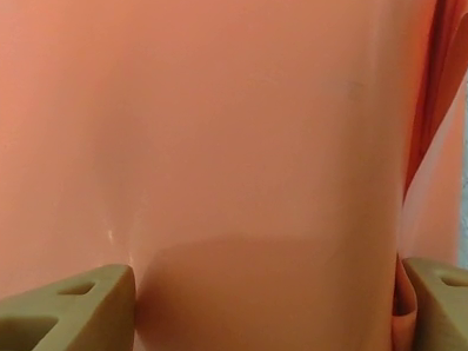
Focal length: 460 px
Question: Is the paper at x=241, y=94 at a distance of less than 3.7 in from the tips of the gripper fingers? Reply YES or NO.
Answer: YES

